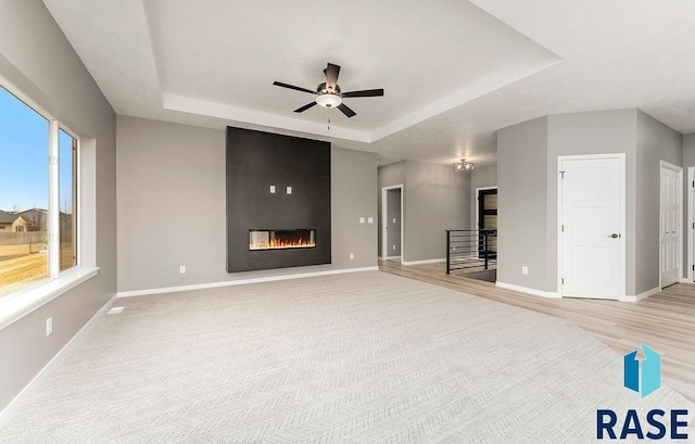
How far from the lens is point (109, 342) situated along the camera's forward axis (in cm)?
283

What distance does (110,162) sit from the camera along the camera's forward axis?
4.20m

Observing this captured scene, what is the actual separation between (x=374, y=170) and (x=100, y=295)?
17.7ft

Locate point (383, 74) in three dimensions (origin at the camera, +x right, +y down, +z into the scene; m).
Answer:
(0.45, -1.82, 3.73)

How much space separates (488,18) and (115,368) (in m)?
4.23

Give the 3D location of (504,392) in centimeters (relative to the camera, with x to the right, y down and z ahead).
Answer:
(103, 112, 199)

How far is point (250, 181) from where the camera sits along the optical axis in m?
5.16

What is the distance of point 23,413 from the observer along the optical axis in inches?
70.9

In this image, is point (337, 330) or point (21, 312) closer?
point (21, 312)

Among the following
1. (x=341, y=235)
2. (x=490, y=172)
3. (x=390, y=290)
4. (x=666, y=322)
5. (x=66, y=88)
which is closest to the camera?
(x=66, y=88)

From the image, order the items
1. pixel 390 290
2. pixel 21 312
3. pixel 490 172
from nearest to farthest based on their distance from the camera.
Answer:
pixel 21 312, pixel 390 290, pixel 490 172

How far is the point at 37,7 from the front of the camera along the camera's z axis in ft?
7.01

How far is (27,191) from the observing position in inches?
96.5

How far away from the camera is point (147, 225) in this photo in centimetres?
471

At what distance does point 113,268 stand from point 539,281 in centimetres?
633

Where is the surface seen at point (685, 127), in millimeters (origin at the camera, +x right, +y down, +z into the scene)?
(5659, -1581, 5070)

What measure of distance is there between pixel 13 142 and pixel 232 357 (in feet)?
7.58

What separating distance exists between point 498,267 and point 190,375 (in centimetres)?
485

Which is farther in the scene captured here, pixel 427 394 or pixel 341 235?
pixel 341 235

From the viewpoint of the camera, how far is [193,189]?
16.5ft

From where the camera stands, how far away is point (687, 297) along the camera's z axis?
4445mm

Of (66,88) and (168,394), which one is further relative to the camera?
(66,88)

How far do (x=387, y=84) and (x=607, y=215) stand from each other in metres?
3.72
